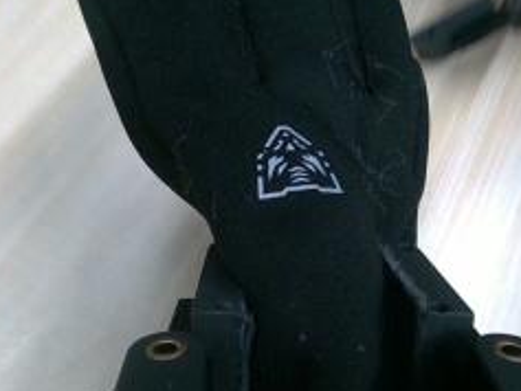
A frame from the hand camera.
[request] For the glove to reach the small white logo, which vertical direction in the image does it need to move?
[reply] down
[request] If the gripper fingers can only open to 30 mm, is the small white logo too wide to fit between them?
[reply] no
